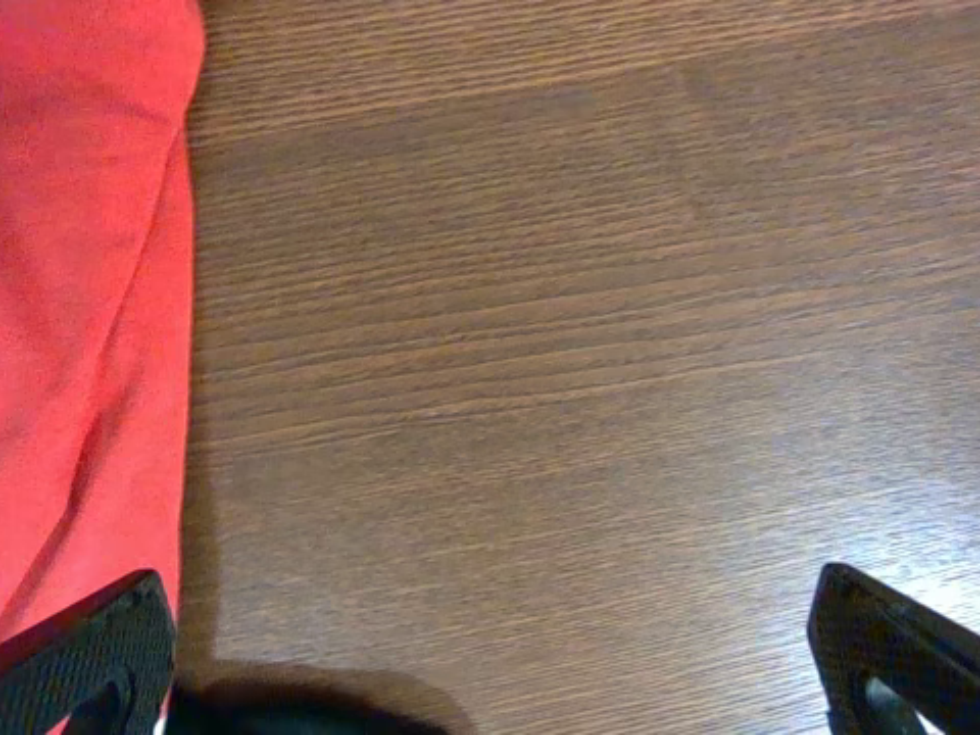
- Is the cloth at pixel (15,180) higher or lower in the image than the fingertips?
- Higher
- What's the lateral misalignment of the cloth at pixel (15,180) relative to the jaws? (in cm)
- 14.4 centimetres left
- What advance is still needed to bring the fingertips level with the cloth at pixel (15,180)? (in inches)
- About 5.2 inches
